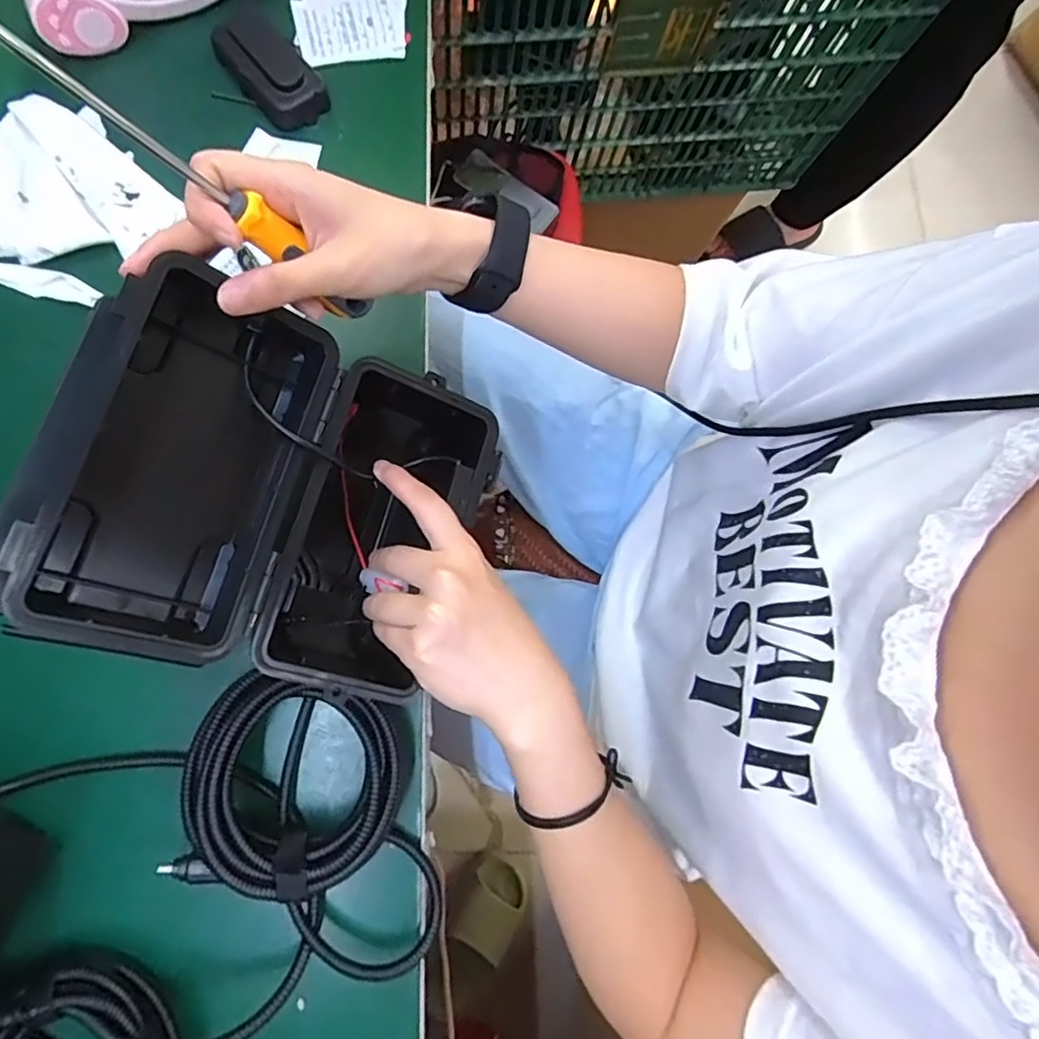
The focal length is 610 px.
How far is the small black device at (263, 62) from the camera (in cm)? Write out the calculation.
Opposite edges: (227, 18), (314, 124)
Real span ≈ 11.1 cm
Apparent span = √((314 - 227)² + (124 - 18)²) = 137 px
Distance = focal length · real span / apparent span = 610 · 11.1 / 137 = 49.4 cm
